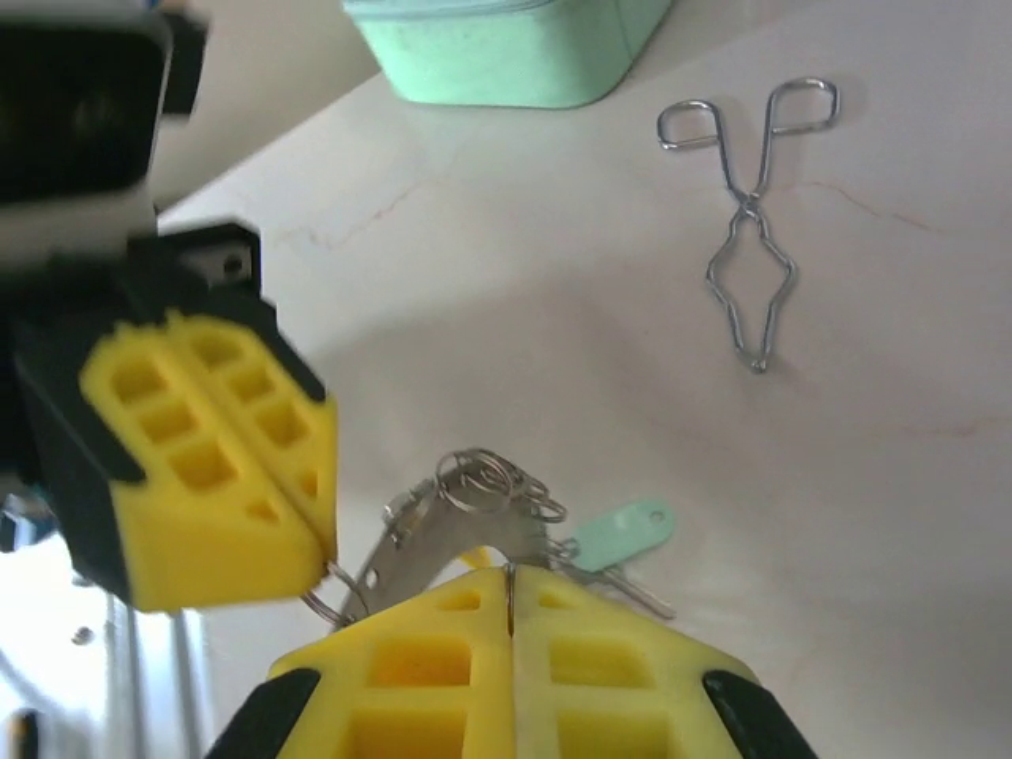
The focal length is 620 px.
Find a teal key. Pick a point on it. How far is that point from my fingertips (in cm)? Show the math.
Where the fingertips would meet: at (511, 601), depth ≈ 9.4 cm
Teal key: at (619, 533), depth ≈ 27.4 cm
Forward = object depth - fingertip depth = 27.4 - 9.4 = 18.0 cm
Right of the fingertips ≈ 5.0 cm
Down from the fingertips ≈ 3.4 cm
Total distance = √(forward² + right² + down²) = √(18.0² + 5.0² + 3.4²) = 19.0 cm
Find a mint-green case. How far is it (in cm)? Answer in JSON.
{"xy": [506, 46], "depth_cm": 42.5}
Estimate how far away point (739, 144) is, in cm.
37.4
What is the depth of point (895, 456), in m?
0.25
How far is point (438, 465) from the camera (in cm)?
30.9
